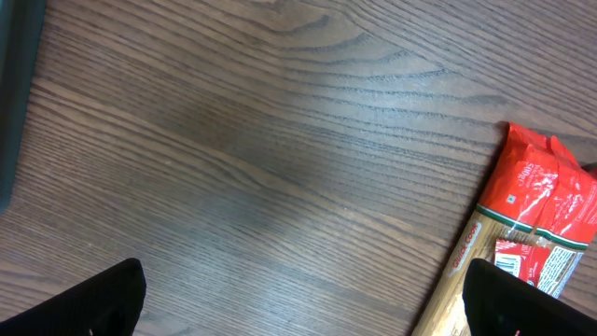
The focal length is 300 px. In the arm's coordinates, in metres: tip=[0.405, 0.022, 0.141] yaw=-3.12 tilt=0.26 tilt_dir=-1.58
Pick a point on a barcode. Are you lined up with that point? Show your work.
Barcode: at (506, 260)
Going straight down, the gripper lands at: (297, 175)
Gap right in the picture ≈ 0.150 m
Gap up in the picture ≈ -0.052 m
Picture right, in the arm's axes = (cos(yaw), sin(yaw)) = (cos(-3.12), sin(-3.12)) = (-1.000, -0.022)
Picture up, in the arm's axes = (-sin(yaw), cos(yaw)) = (0.022, -1.000)
Move = gap right × picture right + gap up × picture up = 0.150 × (-1.000, -0.022) + (-0.052) × (0.022, -1.000) = (-0.151, 0.049) m
New position = tip + move = (0.405, 0.022) + (-0.151, 0.049) = (0.254, 0.071) m
Distance to move = √((-0.151)² + 0.049²) = 0.159 m
Lined up (within 0.02 m)? 0.159 ≥ 0.02, so no
